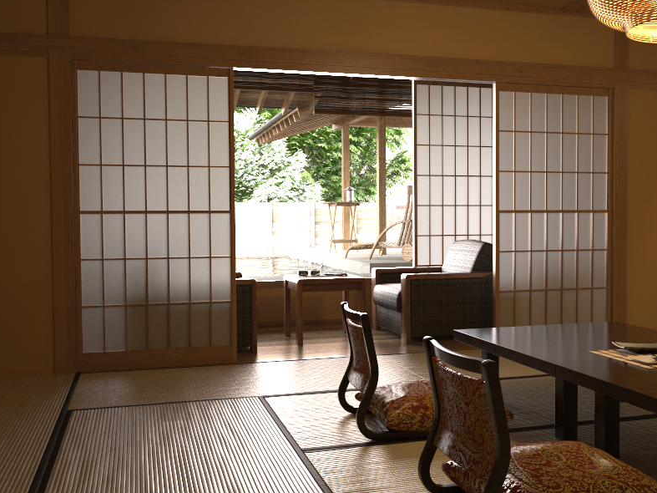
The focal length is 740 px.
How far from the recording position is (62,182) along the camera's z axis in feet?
15.1

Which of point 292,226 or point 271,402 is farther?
point 292,226

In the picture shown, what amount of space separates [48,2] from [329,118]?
5.90 m

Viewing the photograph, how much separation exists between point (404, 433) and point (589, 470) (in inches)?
40.5

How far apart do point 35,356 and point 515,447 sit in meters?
3.22

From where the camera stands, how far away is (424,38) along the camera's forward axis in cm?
518

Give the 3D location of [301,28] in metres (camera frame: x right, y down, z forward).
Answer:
(-0.18, -1.45, 4.96)

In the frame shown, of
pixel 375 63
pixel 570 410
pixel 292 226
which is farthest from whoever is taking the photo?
pixel 292 226

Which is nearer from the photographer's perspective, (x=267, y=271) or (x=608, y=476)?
(x=608, y=476)

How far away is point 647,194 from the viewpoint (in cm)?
568

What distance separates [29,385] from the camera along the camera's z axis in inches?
171

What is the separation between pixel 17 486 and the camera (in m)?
2.68

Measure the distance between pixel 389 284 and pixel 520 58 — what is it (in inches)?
80.6

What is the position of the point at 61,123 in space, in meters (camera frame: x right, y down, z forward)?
(-1.63, -0.75, 4.60)

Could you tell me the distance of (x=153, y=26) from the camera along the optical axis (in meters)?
4.73

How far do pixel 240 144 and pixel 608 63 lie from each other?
41.2 ft

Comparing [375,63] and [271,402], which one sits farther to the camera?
[375,63]

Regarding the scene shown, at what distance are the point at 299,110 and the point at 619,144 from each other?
389 cm

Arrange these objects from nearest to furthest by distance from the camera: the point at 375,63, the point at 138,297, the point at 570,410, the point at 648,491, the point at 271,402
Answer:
the point at 648,491 → the point at 570,410 → the point at 271,402 → the point at 375,63 → the point at 138,297

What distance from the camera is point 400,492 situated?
8.34 ft

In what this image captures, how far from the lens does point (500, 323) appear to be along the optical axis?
8.04 meters

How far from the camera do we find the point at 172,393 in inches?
160

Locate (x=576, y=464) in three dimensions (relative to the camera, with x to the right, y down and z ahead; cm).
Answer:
(78, 69, 231)
